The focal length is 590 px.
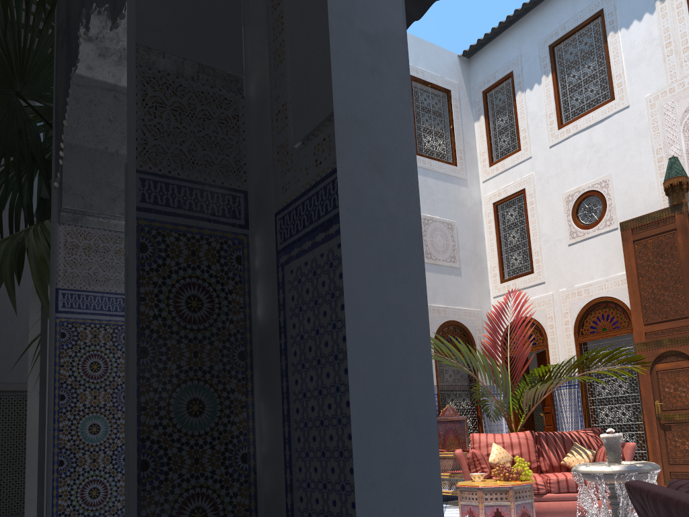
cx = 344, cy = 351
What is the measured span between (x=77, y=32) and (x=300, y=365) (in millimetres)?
1484

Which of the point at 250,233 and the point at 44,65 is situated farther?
the point at 44,65

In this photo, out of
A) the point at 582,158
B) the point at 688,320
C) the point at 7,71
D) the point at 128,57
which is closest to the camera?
the point at 128,57

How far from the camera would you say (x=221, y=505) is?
50.1 inches

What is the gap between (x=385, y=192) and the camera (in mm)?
856

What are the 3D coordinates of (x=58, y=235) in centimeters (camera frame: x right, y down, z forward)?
(-107, -43, 220)

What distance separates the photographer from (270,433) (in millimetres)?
1308

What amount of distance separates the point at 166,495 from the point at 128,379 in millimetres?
252

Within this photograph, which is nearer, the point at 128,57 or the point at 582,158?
the point at 128,57

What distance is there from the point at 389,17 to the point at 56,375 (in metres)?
1.74

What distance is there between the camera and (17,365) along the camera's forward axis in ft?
21.4

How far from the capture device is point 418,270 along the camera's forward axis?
2.85ft

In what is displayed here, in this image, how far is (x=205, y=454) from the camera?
4.17ft

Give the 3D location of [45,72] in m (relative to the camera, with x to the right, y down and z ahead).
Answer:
(-1.57, -1.46, 3.09)

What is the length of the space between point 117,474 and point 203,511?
3.54 feet

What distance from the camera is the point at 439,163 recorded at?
674 cm

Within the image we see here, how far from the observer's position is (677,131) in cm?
515

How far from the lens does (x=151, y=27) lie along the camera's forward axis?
135cm

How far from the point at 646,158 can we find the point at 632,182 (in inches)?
8.9

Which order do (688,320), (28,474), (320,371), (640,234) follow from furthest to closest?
(640,234) → (688,320) → (28,474) → (320,371)

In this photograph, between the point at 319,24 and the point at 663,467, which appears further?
the point at 663,467

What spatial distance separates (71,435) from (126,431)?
1.10 m

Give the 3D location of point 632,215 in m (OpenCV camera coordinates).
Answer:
(2.68, -1.27, 5.47)
